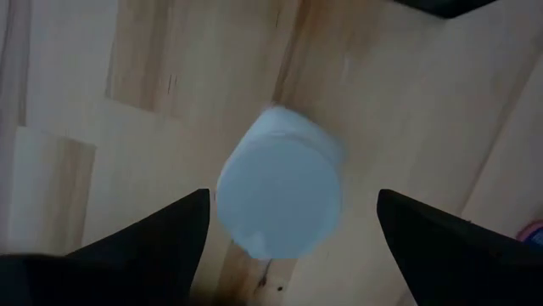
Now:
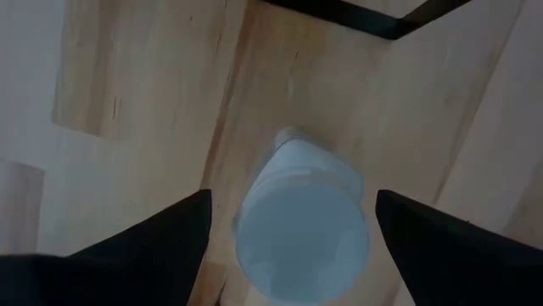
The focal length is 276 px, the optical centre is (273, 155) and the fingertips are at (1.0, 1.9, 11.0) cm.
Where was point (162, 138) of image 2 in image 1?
[216, 115]
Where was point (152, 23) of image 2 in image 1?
out of view
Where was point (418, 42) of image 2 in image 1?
[473, 23]
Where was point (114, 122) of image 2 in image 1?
[169, 98]
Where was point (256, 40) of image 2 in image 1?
[315, 15]
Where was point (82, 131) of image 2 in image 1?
[135, 106]
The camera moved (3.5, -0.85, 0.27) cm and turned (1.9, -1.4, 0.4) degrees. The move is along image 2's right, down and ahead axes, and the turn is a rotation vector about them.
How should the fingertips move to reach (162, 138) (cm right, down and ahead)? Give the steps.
Same point in image 1: (216, 115)
Lens distortion: small
Corrected for the turn = (216, 115) rotated by (-1.9, 1.4, -0.4) degrees = (223, 125)
Shift in x = 223 - 162 = 61 px
Pixels from centre = 223 - 273 = -50 px
Depth = (focal length * move right - pixels from centre * move ahead) / shift = (276 * 3.5 - (-50) * 0.27) / 61 = (966 - (-13.5)) / 61 = 979.5 / 61 = 16.1 cm
Right of the camera = (x - centre x) * depth / focal length = (162 - 273) * 16.1 / 276 = -6.5 cm
Down from the camera = (y - centre y) * depth / focal length = (138 - 155) * 16.1 / 276 = -1.0 cm
From the fingertips = (right, down, depth) - fingertips = (-6.5, -1.0, 16.1) - (1.0, 1.9, 11.0) = (-7.5, -2.9, 5.1) cm
Is that point where the fingertips would close? no
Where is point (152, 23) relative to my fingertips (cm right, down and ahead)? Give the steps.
Same point in image 1: out of view, so can't triangulate
Depth by eye ~ 14.7 cm
Right of the camera = (x - centre x) * depth / focal length = (152 - 273) * 14.7 / 276 = -6.4 cm
Down from the camera = (y - centre y) * depth / focal length = (23 - 155) * 14.7 / 276 = -7.0 cm
From the fingertips = (right, down, depth) - fingertips = (-6.4, -7.0, 14.7) - (1.0, 1.9, 11.0) = (-7.4, -8.9, 3.7) cm
Is that point where the fingertips would close? no
